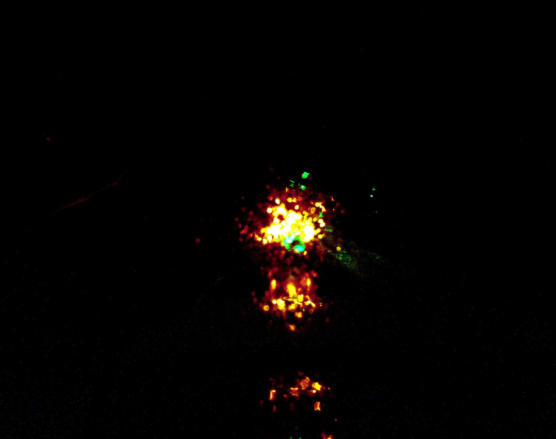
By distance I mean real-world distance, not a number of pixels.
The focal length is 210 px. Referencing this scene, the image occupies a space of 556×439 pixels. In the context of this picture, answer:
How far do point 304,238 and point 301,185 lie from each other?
4652 cm

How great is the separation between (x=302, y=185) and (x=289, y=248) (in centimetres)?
4671

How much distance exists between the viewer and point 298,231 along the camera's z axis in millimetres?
8124

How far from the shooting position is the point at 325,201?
30.7m

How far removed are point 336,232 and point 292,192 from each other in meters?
39.3

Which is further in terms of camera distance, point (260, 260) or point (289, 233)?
point (289, 233)

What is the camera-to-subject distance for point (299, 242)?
26.5ft

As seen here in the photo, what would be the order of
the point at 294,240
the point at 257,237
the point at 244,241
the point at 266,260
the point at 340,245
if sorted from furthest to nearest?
the point at 257,237, the point at 244,241, the point at 340,245, the point at 294,240, the point at 266,260

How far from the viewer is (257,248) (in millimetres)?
10573

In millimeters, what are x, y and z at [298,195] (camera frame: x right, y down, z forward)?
(4152, -5846, 53567)

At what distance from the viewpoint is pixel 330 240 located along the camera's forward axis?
12.2m

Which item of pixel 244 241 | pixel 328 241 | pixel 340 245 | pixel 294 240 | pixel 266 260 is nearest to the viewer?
pixel 266 260

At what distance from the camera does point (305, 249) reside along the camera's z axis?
27.2 feet

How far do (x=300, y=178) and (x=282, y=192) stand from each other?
6.51 metres

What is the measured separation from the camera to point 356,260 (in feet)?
22.3

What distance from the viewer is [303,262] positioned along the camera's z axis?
7.78 m

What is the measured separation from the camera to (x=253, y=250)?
383 inches

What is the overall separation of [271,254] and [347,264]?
3.33 m

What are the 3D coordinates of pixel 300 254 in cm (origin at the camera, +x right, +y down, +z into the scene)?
(75, 145, 839)

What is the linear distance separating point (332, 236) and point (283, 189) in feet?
134

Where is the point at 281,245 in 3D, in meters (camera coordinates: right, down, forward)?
(-0.02, 1.03, 8.11)

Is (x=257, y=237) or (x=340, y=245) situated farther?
(x=257, y=237)

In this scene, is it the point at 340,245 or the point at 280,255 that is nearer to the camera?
the point at 280,255
